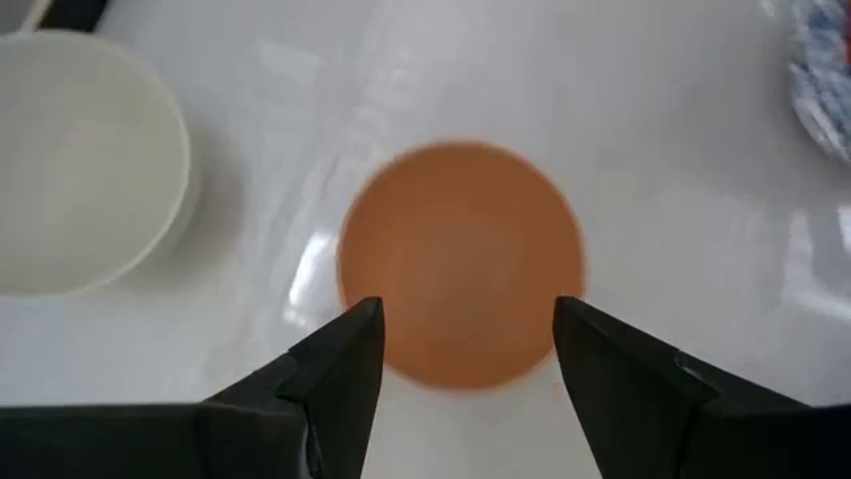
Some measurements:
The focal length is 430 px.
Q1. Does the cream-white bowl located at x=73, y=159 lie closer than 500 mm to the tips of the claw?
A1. Yep.

